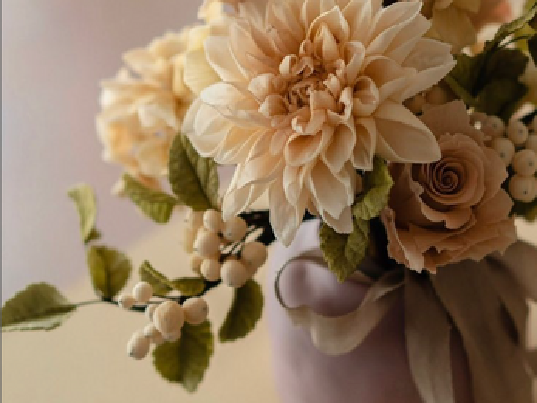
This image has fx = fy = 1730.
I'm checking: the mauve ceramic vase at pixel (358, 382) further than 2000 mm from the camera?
No.
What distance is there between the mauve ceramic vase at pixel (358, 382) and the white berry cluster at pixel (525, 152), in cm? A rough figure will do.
12 cm.
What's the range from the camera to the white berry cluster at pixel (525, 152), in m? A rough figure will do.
0.67 m.
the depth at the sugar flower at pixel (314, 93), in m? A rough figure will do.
0.60 m.
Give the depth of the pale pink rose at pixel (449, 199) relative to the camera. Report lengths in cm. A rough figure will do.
64 cm.
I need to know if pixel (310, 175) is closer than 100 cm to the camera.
Yes.
